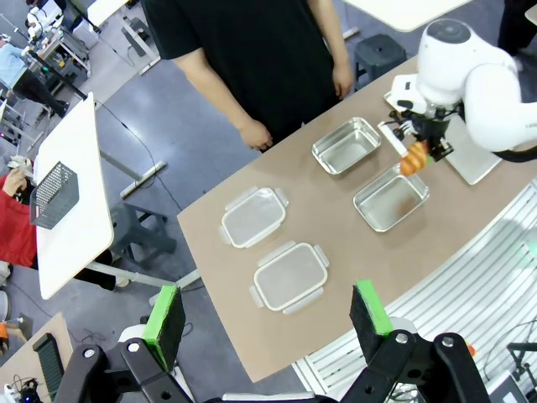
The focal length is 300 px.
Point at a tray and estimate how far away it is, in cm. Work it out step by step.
Location: (355, 140)
Edge pixels: (320, 163), (372, 127)
Apparent size = √((372 − 320)² + (163 − 127)²) = 63 px
True size ≈ 19.1 cm
Distance = focal length × true size ÷ apparent size = 300 × 19.1 ÷ 63 = 91.0 cm
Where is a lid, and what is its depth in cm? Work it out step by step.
Location: (256, 214)
Edge pixels: (223, 237), (284, 195)
Apparent size = √((284 − 223)² + (237 − 195)²) = 74 px
True size ≈ 22.4 cm
Distance = focal length × true size ÷ apparent size = 300 × 22.4 ÷ 74 = 90.8 cm
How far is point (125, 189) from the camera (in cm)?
243.5
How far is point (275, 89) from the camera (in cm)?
88.8
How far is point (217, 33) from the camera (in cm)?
69.4
